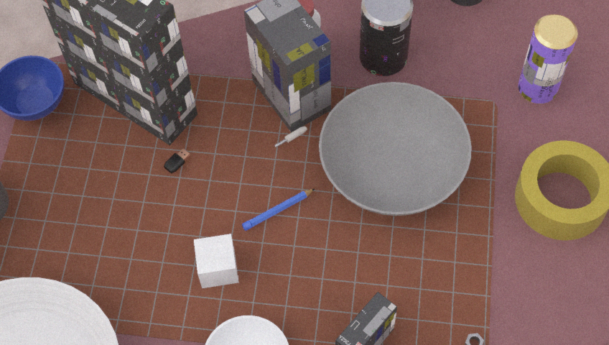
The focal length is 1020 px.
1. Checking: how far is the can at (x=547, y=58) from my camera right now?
Approx. 1.27 m.
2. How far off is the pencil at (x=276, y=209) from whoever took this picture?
Approx. 1.29 m.
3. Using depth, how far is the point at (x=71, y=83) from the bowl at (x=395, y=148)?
Approx. 0.45 m.
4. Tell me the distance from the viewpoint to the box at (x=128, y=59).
Approx. 1.21 m.
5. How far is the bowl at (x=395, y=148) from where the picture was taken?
Approx. 1.33 m.
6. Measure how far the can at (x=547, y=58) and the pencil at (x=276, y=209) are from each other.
Approx. 0.39 m.
